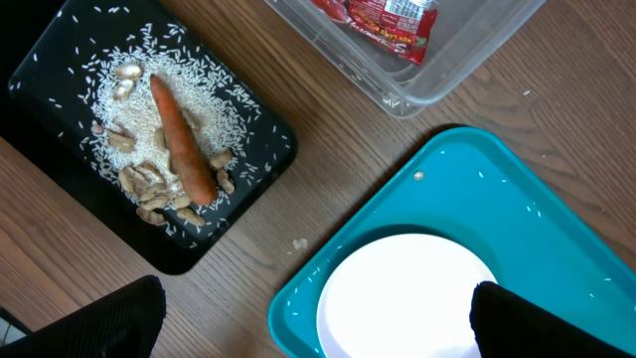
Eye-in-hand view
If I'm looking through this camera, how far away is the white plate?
It's about 0.33 m away.
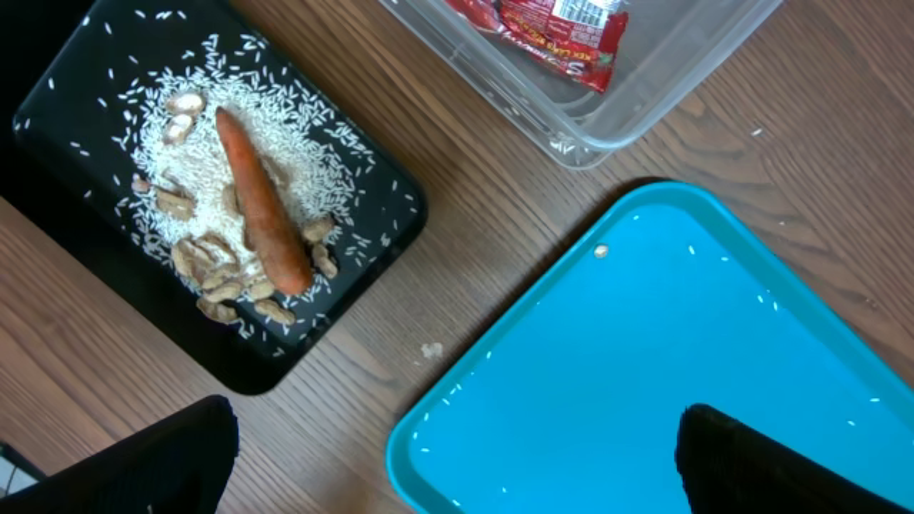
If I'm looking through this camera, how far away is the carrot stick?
It's about 0.30 m away.
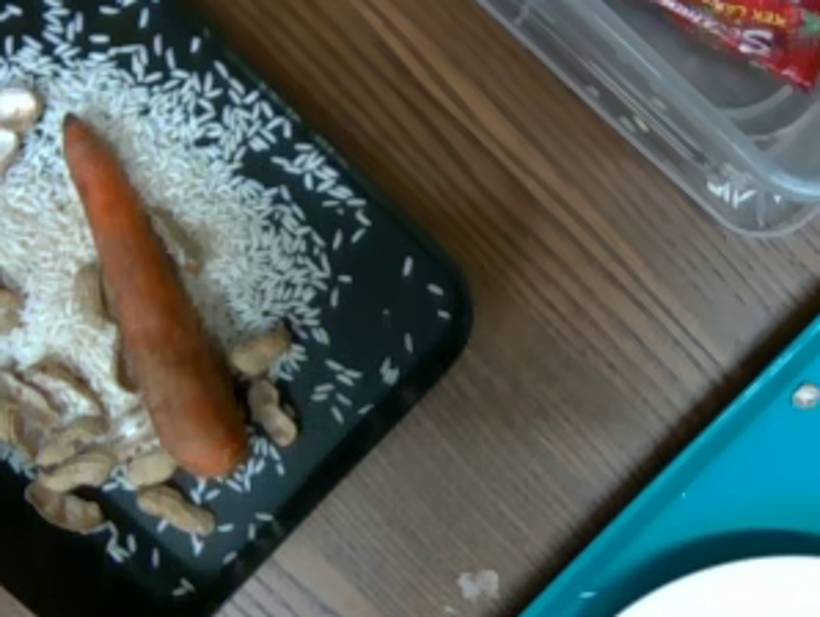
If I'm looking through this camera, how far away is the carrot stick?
It's about 0.30 m away.
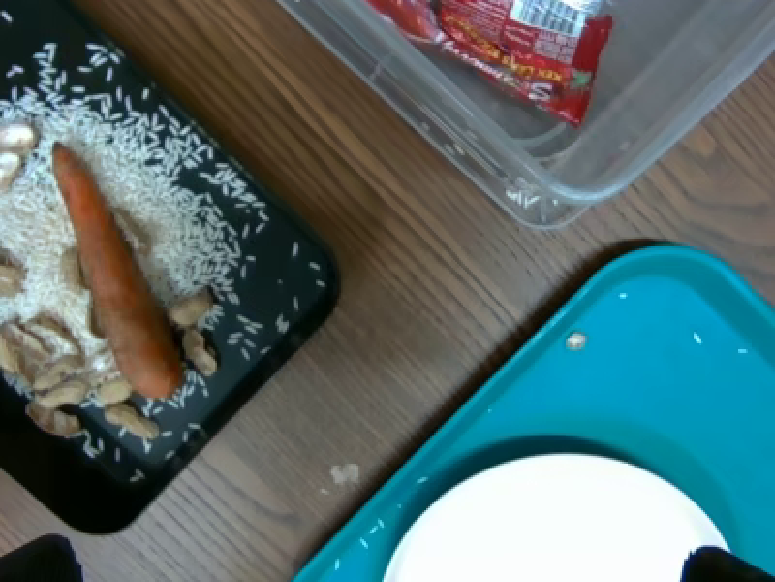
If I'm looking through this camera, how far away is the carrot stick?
It's about 0.30 m away.
